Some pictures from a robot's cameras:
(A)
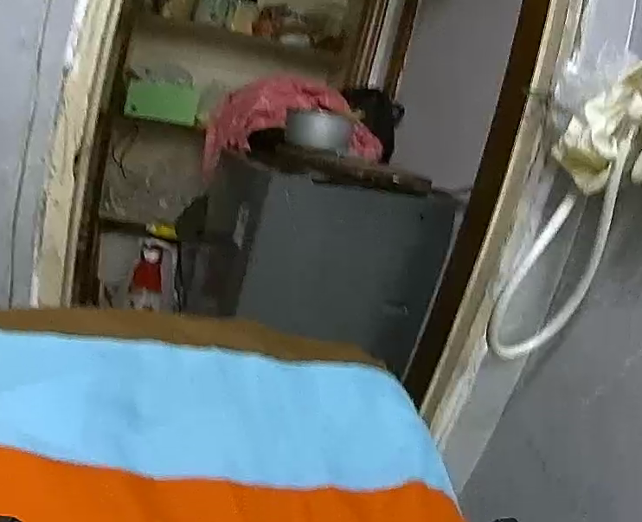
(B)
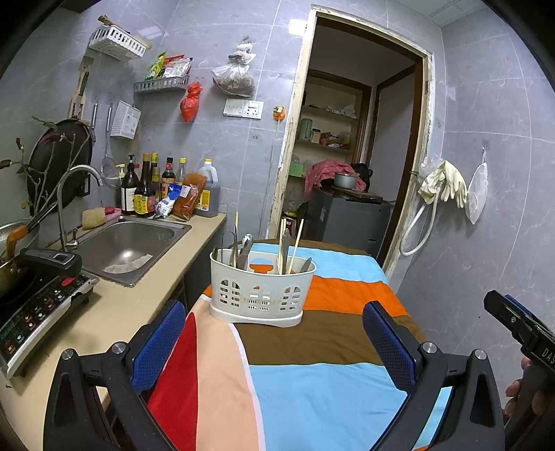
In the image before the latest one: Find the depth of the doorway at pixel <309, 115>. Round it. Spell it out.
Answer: One hundred forty-one centimetres.
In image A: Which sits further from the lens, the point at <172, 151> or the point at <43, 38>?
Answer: The point at <172, 151>.
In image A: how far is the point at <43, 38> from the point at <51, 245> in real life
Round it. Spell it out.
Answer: Twenty-nine centimetres.
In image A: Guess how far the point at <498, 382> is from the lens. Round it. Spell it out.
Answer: Ninety-five centimetres.
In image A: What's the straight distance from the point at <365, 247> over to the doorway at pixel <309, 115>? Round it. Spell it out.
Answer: Forty-three centimetres.
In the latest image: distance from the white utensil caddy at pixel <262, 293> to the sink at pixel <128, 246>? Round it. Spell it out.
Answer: Sixty-nine centimetres.
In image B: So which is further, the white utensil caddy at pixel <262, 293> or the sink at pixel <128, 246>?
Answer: The sink.
